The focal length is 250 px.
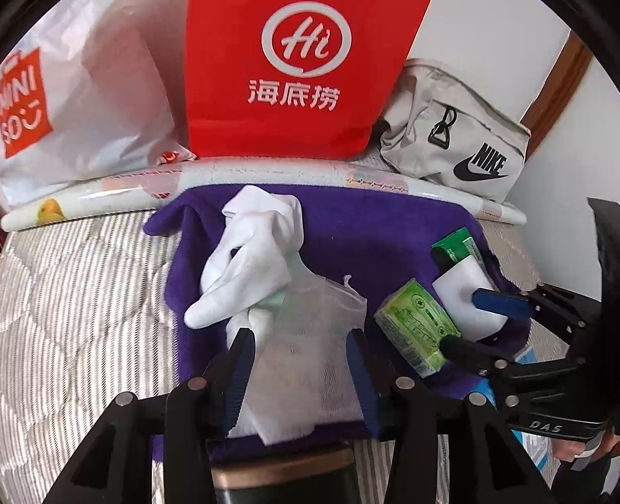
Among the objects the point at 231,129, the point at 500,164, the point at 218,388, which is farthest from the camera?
the point at 500,164

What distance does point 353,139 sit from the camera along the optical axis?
0.985 ft

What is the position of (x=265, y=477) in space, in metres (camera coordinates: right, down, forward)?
(-0.020, 0.108, 0.085)

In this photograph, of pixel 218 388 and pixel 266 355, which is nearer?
pixel 218 388

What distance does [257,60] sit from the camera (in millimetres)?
189

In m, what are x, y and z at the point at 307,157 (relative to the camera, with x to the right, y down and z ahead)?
(-0.003, -0.120, 0.305)

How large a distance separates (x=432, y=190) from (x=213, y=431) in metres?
0.33

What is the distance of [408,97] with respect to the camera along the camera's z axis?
0.28 metres

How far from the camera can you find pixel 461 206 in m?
0.30

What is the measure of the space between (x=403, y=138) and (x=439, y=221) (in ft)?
0.42

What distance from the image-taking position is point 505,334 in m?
0.22

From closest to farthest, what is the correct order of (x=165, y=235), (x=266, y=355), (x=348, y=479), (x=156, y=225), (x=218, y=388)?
1. (x=218, y=388)
2. (x=348, y=479)
3. (x=266, y=355)
4. (x=156, y=225)
5. (x=165, y=235)

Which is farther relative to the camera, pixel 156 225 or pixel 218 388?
pixel 156 225

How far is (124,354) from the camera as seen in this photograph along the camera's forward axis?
145 mm

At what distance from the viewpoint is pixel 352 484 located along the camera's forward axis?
9.1cm

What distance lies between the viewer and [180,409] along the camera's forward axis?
0.188 feet

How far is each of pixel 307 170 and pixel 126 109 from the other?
193 millimetres

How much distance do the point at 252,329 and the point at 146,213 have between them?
0.17 m

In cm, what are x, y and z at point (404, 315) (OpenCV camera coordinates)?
(7.8, 5.1, 19.1)

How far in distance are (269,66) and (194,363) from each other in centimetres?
25.9

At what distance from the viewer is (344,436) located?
123 millimetres

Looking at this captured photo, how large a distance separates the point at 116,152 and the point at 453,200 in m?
0.41

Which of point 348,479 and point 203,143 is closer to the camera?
point 348,479
